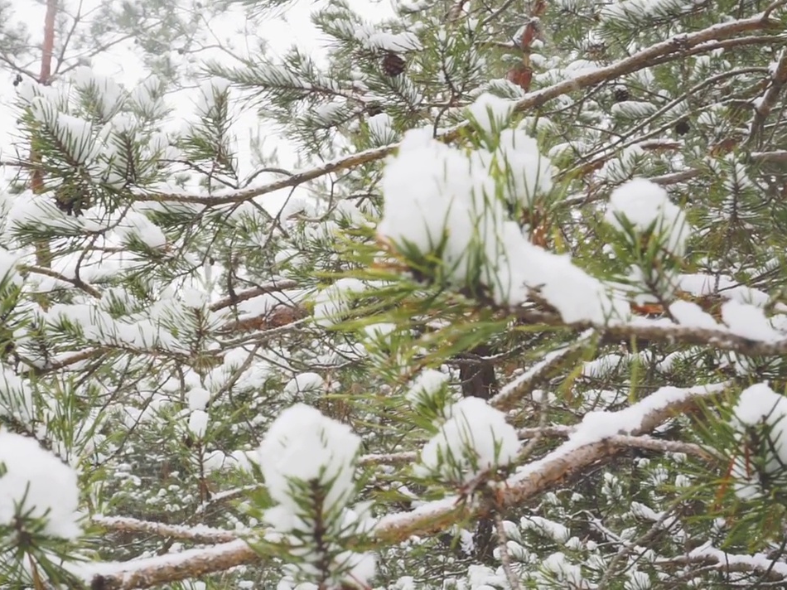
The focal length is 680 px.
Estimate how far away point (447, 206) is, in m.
0.425
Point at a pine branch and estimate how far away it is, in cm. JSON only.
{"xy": [432, 511], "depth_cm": 66.8}
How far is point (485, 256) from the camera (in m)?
0.432
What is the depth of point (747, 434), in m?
0.586
